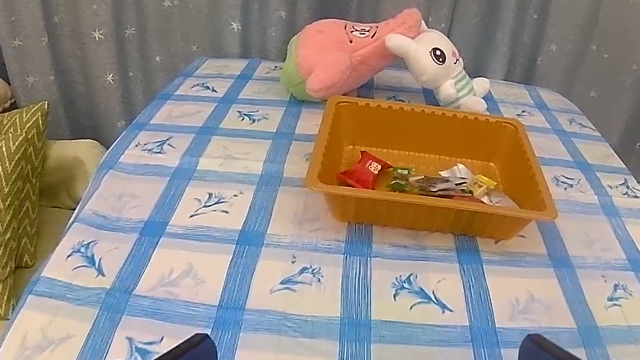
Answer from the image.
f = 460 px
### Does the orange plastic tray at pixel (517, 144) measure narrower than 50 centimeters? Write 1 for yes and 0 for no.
1

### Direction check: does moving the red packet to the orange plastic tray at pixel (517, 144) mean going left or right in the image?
right

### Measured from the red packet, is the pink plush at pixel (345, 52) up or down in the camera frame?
up

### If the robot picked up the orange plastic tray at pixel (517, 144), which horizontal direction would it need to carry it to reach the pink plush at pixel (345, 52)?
left

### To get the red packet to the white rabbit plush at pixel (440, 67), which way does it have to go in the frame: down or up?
up

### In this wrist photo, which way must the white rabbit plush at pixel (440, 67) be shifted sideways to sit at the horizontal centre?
left

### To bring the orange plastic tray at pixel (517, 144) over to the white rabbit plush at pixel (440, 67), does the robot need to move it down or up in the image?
up

